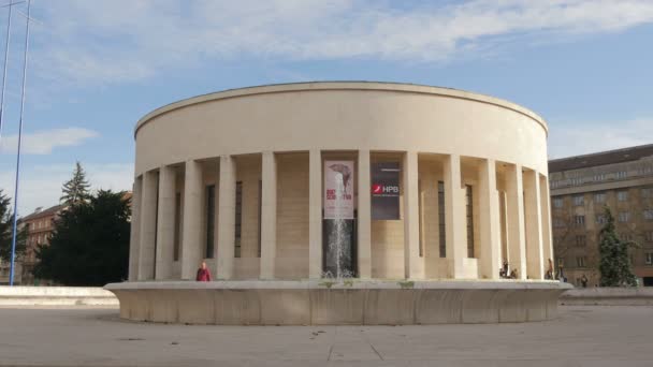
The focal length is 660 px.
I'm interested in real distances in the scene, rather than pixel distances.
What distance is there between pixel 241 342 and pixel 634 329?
946cm

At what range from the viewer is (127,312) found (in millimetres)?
19922

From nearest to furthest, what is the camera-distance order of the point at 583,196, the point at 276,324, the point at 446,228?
the point at 276,324 → the point at 446,228 → the point at 583,196

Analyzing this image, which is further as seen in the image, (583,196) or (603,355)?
(583,196)

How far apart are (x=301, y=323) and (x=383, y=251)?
8.94 metres

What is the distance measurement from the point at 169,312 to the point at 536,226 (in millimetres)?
16734

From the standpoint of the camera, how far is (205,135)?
2528 cm

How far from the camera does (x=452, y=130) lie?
2461cm

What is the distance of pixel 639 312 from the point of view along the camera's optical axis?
25.3 metres

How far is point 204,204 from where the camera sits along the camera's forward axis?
27.8 metres

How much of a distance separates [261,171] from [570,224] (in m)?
56.3

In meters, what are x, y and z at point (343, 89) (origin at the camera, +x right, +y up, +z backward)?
(0.61, 3.44, -24.00)

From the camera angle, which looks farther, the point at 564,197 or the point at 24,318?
the point at 564,197

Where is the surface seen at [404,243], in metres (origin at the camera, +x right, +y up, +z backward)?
(2.93, -2.24, -24.70)

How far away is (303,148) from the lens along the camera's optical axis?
2358 centimetres

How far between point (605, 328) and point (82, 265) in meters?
36.2

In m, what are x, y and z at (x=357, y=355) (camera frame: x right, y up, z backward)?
(0.47, -2.63, -10.02)

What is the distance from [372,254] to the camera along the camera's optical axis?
24.7m

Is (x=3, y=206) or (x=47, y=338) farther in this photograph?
(x=3, y=206)

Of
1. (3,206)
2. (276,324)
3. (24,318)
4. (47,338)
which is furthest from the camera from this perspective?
(3,206)

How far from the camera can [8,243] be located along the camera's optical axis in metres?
58.6

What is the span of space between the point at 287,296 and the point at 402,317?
116 inches

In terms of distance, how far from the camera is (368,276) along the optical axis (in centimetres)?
2270
